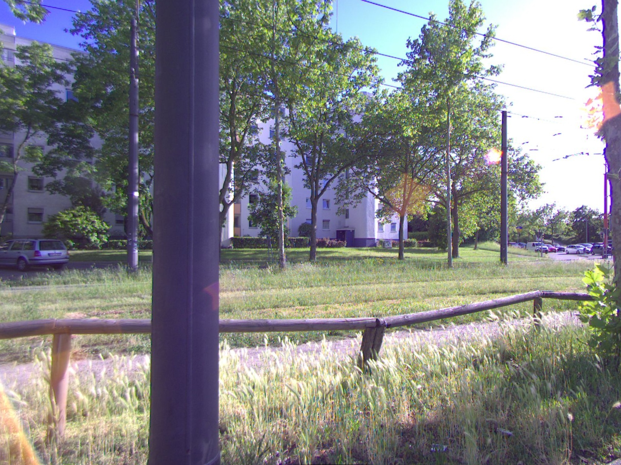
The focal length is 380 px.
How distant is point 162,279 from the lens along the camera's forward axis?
1112 centimetres

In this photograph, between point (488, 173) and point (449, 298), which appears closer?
point (449, 298)

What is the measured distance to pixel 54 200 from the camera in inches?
1473

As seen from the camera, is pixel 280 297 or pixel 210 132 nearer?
pixel 210 132

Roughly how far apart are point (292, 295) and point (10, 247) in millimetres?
16795

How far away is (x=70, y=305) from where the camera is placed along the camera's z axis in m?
7.77

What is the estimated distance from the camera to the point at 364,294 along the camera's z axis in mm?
8975

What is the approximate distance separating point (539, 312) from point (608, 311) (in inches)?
132

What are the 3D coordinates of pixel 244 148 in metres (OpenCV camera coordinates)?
(-3.99, -4.94, 23.69)

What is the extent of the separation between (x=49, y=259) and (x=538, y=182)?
35070mm

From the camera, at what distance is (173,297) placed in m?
7.70

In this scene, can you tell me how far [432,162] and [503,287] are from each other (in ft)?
67.3

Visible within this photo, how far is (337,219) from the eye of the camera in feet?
177

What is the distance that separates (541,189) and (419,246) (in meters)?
18.2

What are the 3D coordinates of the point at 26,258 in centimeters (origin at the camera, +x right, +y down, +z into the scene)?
(-1283, 115, 1829)

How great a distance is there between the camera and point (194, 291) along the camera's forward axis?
9810mm

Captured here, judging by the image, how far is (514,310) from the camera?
7201 mm

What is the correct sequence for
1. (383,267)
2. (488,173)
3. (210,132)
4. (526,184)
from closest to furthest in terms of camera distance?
(210,132), (383,267), (488,173), (526,184)

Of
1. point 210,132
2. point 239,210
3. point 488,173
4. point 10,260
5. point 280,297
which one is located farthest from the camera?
point 239,210

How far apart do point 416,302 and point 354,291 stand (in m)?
1.82

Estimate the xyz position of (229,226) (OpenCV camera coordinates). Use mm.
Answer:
(-8611, -548, 41838)

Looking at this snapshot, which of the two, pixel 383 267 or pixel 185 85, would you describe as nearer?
pixel 185 85

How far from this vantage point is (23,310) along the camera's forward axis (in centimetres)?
681
